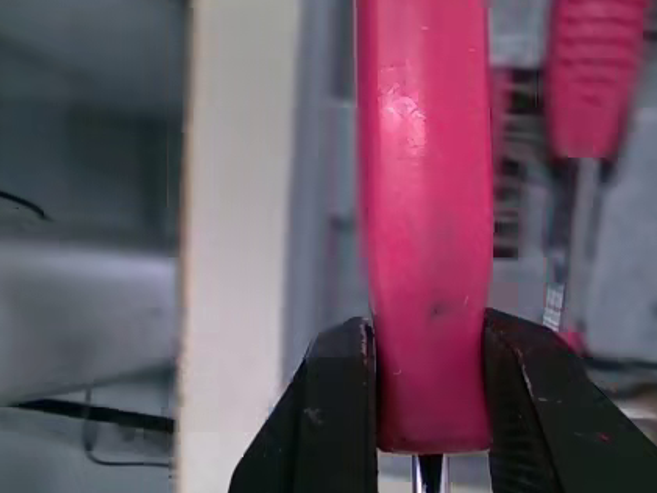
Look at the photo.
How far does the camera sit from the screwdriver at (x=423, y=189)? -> 8.5 cm
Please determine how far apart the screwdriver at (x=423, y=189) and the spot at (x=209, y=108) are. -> 11.0 cm
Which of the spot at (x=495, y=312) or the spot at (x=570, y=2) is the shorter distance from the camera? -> The spot at (x=495, y=312)
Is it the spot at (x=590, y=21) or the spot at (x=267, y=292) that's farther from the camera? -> The spot at (x=267, y=292)
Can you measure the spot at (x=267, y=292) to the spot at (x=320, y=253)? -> 2.7 cm
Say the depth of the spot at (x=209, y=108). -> 17.9 cm
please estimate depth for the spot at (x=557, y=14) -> 14.5 cm
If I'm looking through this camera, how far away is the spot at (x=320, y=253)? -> 16.5 cm
